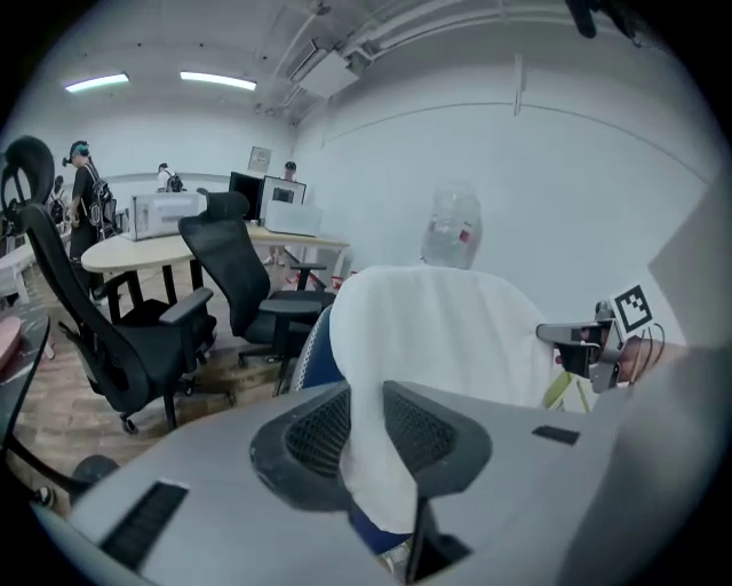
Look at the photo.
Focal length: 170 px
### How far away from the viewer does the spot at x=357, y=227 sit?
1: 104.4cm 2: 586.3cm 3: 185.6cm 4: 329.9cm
3

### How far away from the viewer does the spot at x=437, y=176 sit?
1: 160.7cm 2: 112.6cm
2

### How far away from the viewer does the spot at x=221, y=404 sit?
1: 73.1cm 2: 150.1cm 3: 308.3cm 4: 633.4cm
1

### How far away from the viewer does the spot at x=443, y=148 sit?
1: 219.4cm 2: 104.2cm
2

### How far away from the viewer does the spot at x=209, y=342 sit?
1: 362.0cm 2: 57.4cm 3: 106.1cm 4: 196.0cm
3

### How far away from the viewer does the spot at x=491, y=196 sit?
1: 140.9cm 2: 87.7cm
2

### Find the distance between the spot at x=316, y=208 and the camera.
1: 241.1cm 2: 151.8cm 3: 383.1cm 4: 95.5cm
2

